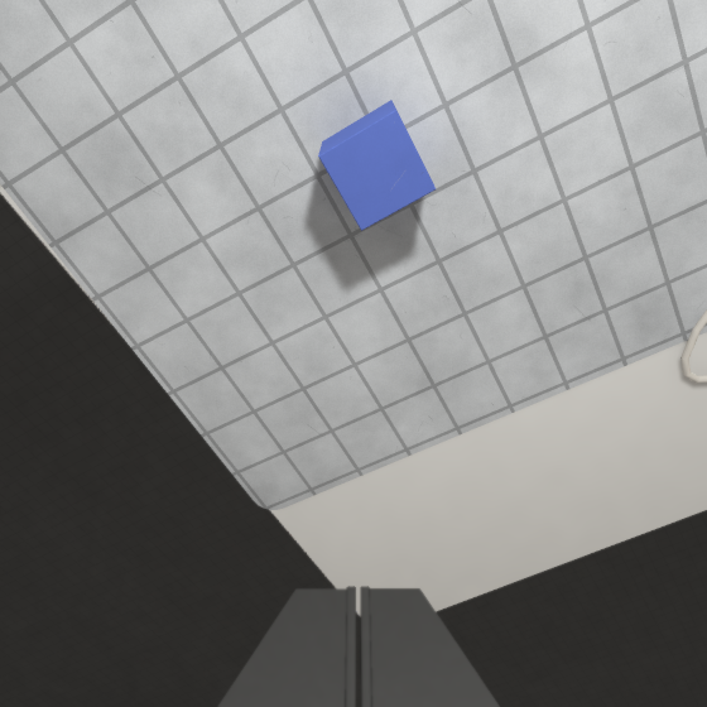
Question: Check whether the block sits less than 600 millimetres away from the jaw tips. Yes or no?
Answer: Yes.

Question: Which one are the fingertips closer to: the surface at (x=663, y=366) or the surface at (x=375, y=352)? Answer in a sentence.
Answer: Between the surface at (x=663, y=366) and the surface at (x=375, y=352), my fingertips are closest to the surface at (x=375, y=352).

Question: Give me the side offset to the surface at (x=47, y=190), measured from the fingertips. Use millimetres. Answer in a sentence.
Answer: In the left-right direction, the surface at (x=47, y=190) is displaced from the claw by 184 millimetres left.

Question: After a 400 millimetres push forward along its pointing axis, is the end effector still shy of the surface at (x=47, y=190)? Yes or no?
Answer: No.

